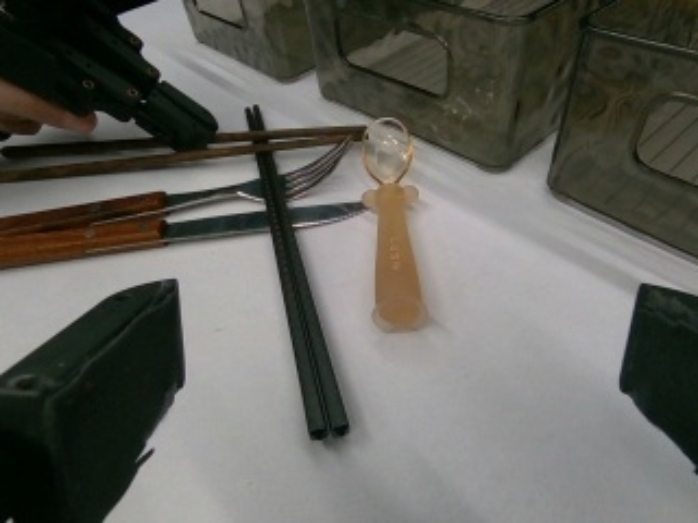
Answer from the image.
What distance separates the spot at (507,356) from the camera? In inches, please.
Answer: Around 6.7 in
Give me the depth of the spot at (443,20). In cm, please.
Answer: Around 21.2 cm
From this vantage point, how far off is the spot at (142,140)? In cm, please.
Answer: Around 30.6 cm
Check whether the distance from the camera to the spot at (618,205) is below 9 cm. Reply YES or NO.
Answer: NO
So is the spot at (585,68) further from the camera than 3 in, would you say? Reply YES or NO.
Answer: YES
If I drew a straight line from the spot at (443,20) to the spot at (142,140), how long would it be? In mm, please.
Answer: Around 201 mm
